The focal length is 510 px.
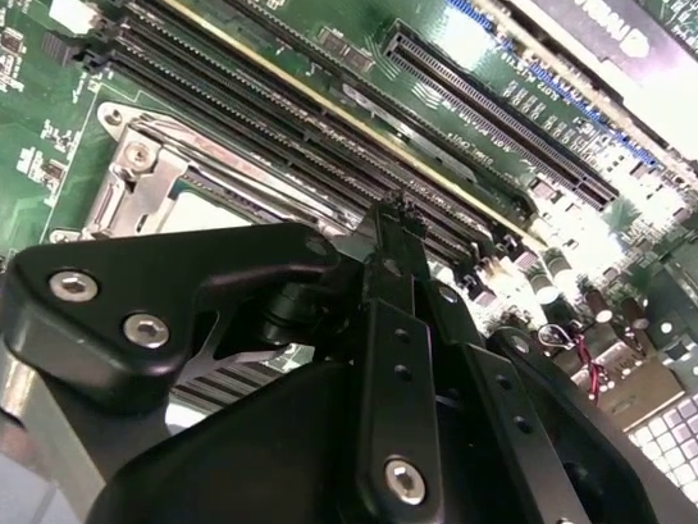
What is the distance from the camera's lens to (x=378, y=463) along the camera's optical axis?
6.4 cm

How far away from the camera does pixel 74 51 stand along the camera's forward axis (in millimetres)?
132

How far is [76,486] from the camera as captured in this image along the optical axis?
65mm

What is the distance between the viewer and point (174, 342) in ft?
0.234

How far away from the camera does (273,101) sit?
154 millimetres

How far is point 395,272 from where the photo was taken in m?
0.120

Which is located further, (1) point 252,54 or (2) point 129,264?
(1) point 252,54

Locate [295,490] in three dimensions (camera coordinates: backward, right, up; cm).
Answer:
(-6.4, -0.7, -2.9)

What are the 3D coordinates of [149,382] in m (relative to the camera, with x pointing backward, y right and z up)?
(-0.068, -0.027, -0.016)

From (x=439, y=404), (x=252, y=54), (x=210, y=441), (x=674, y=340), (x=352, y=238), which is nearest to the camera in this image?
(x=210, y=441)

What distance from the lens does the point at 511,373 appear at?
0.316 ft

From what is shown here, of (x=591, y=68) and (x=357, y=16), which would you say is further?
(x=357, y=16)

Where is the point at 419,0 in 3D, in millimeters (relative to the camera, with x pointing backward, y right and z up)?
(-139, 19, 72)

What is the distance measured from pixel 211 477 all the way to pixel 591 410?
0.078m

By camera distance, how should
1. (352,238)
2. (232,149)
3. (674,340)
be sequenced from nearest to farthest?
(352,238) → (232,149) → (674,340)

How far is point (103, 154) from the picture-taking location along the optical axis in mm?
166

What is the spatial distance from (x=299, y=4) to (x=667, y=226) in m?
0.147

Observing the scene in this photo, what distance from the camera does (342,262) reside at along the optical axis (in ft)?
0.394

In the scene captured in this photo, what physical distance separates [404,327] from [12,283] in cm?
6.3

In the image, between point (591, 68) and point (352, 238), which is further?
point (352, 238)

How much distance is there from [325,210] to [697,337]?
0.144m

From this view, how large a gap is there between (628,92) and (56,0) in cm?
13.0

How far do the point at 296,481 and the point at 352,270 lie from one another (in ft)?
0.202
